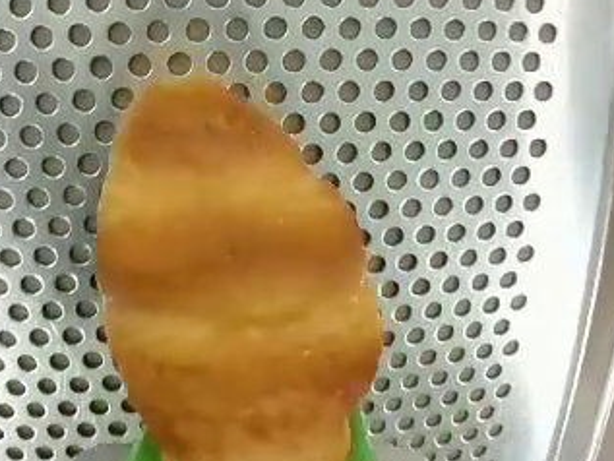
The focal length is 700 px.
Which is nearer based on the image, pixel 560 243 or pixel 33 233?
pixel 33 233

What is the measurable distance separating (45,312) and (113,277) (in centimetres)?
6.1

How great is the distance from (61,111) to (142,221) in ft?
0.17

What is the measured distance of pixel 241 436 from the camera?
10.2 centimetres

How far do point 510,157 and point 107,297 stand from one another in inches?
4.05

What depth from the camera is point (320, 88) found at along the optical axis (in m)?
0.15

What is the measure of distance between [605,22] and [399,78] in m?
0.06

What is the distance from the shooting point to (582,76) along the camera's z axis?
161 millimetres

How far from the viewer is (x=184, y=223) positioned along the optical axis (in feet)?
0.34

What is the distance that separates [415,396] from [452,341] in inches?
0.72

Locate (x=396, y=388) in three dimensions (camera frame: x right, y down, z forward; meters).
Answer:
(0.024, 0.042, 0.182)

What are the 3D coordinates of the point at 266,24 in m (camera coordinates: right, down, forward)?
(-0.008, -0.044, 0.145)

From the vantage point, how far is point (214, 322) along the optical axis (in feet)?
0.34

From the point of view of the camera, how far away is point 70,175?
146 millimetres

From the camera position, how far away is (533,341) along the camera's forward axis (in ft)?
0.61

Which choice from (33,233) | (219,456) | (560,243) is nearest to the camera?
(219,456)

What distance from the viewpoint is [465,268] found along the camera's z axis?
0.17 metres

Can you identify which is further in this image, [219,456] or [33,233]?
[33,233]

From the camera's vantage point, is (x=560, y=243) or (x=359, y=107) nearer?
(x=359, y=107)

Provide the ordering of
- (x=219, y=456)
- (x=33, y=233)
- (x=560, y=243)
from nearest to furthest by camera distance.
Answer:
(x=219, y=456)
(x=33, y=233)
(x=560, y=243)

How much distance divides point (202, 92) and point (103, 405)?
3.70 inches

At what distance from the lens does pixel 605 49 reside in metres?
0.16

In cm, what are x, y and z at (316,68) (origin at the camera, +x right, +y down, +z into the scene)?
(0.2, -3.5, 14.8)
